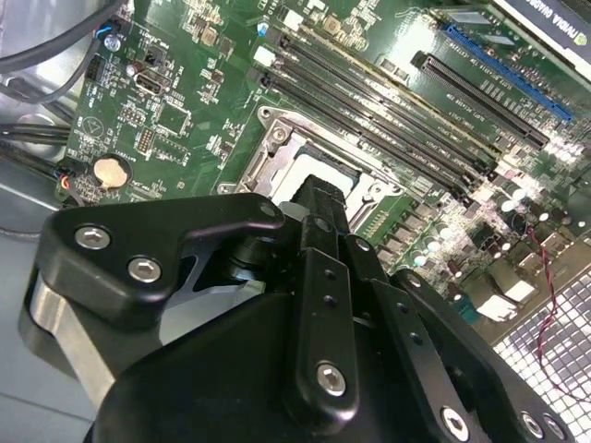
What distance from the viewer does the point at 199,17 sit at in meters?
0.188

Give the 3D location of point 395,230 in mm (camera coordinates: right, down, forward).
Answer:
(69, 8, 247)

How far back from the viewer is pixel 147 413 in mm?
53

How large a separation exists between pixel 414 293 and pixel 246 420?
0.073 meters

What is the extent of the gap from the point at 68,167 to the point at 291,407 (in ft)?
0.709

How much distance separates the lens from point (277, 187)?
22.9 centimetres

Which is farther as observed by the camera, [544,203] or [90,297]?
[544,203]

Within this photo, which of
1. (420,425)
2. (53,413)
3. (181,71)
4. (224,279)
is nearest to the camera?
(420,425)

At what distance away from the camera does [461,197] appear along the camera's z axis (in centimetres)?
22.3

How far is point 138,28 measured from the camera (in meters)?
0.191

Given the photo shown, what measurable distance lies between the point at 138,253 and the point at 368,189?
6.94 inches

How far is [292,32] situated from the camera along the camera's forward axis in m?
0.181

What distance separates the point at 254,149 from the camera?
223 millimetres

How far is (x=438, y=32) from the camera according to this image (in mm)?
190

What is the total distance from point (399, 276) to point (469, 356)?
3.3cm

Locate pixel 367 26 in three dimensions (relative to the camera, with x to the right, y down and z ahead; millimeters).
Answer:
(38, -100, 189)

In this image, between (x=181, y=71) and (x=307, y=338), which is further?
(x=181, y=71)

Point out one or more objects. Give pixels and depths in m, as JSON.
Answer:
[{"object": "socket", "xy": [282, 139], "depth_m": 0.214}]
